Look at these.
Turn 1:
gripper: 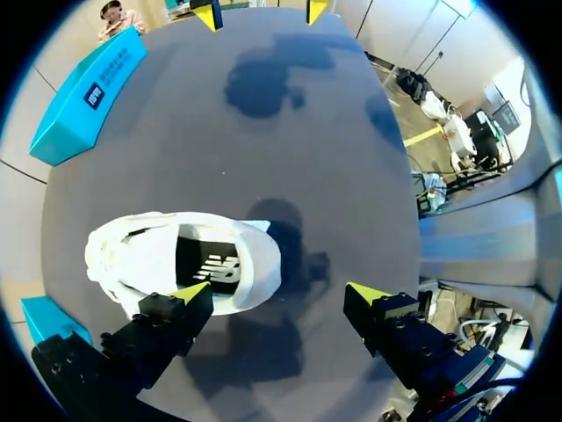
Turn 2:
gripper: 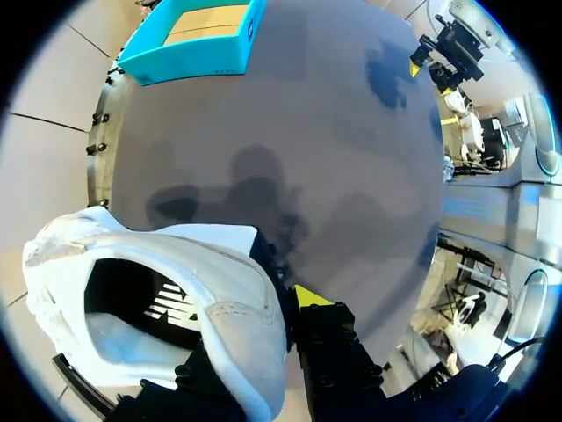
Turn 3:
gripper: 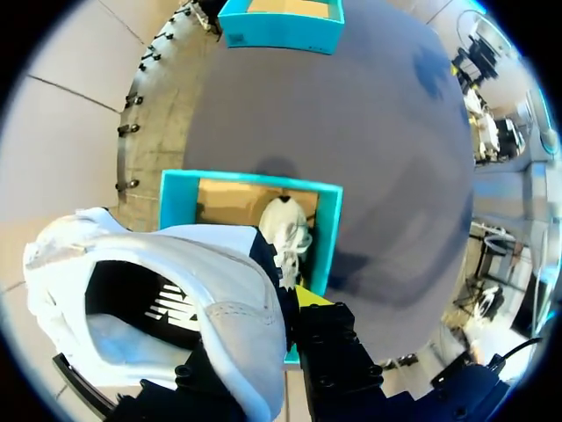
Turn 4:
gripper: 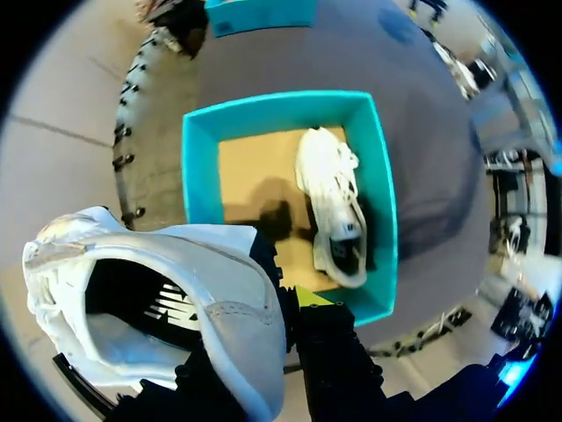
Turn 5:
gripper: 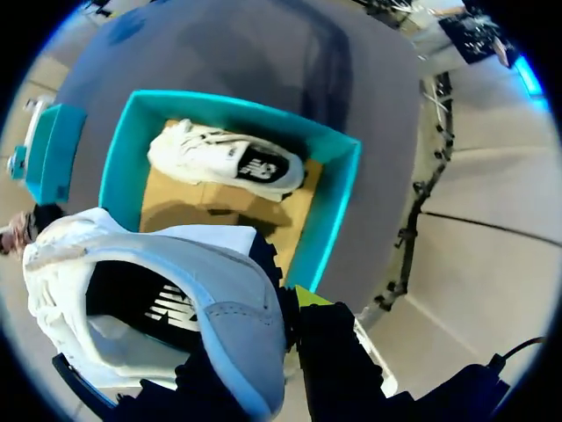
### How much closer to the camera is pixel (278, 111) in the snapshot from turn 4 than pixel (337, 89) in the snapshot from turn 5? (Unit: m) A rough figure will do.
0.06m

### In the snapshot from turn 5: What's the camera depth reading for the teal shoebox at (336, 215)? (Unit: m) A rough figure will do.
0.23m

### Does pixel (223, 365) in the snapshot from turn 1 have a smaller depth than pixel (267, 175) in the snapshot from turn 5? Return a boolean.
True

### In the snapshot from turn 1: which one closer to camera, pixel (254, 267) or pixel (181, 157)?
Pixel (254, 267)

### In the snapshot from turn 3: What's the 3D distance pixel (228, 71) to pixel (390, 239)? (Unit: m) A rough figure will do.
0.63m

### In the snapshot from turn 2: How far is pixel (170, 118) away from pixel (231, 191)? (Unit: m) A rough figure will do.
0.24m

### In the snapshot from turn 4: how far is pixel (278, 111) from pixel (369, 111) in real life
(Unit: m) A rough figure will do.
0.15m

